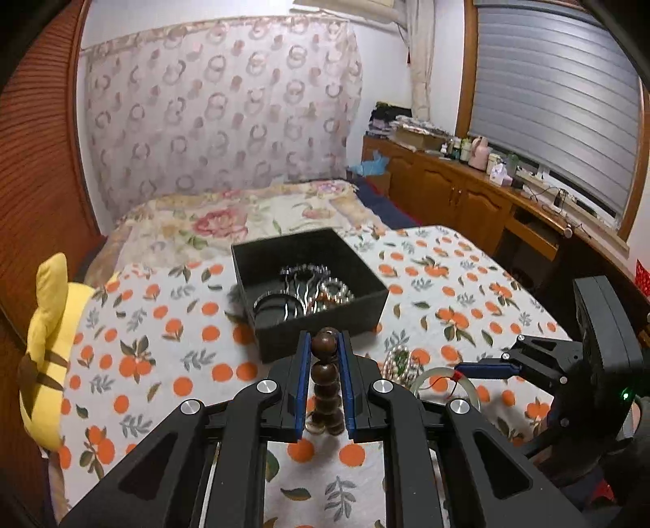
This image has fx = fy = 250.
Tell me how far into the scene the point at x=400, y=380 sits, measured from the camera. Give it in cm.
Its depth is about 21.0 cm.
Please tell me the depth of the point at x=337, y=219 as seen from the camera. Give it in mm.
1090 mm.
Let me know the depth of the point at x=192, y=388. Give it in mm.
I'd estimate 190 mm.
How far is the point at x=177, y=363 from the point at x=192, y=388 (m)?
Straight line: 0.034 m.
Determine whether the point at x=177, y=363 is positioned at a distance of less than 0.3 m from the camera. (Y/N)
Y
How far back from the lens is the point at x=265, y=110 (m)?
Estimated at 1.618 m.
